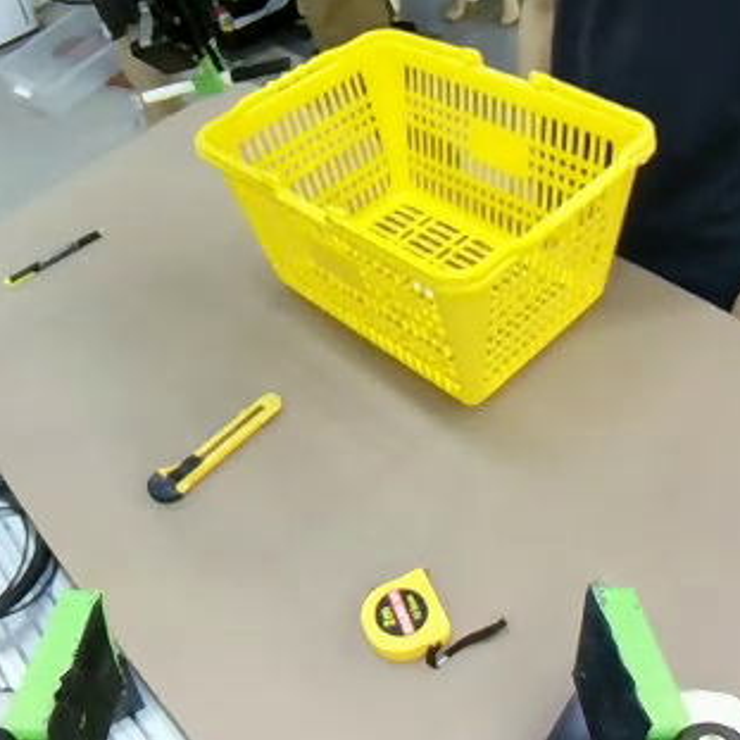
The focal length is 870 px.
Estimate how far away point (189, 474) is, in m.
0.738
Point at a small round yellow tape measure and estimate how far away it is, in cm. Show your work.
Location: (403, 619)
Edge pixels: (367, 638), (439, 602)
Size in the image = √((439 - 367)² + (638 - 602)²) = 80 px
Real size ≈ 5.8 cm
Distance = focal length · real size / size in the image = 870 · 5.8 / 80 = 63.1 cm
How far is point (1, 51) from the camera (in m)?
3.961
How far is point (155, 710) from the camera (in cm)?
74.7
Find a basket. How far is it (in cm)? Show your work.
Location: (436, 196)
Edge pixels: (283, 79), (601, 293)
Size in the image = √((601 - 283)² + (293 - 79)²) = 383 px
Real size ≈ 36.9 cm
Distance = focal length · real size / size in the image = 870 · 36.9 / 383 = 83.8 cm
